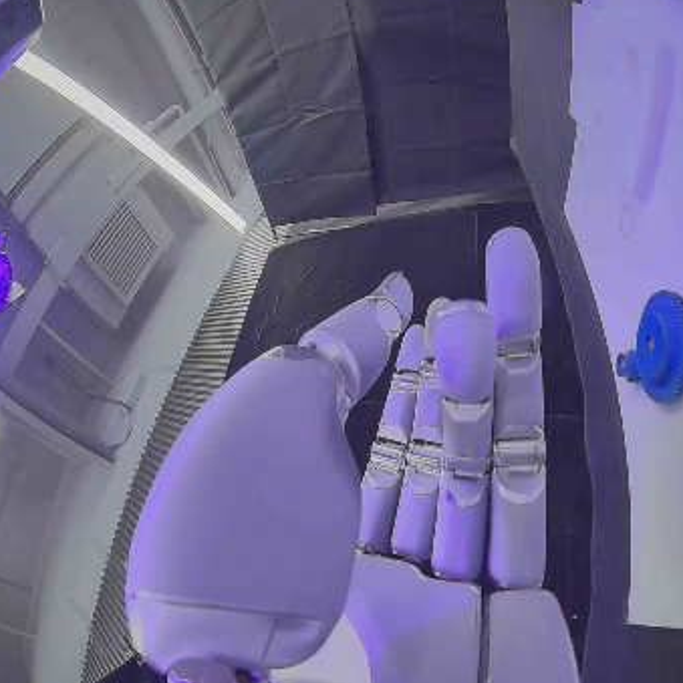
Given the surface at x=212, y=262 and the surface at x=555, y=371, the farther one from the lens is the surface at x=212, y=262.
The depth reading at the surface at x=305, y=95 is 871 millimeters.
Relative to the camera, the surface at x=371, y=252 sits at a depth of 1136 millimeters.
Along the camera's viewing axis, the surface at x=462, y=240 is 976 millimeters out.
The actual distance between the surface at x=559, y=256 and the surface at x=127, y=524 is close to 1696 millimeters.
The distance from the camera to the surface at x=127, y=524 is 963 millimeters.
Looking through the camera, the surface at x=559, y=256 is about 310 millimeters away.
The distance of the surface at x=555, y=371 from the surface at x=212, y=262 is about 1959 millimeters.
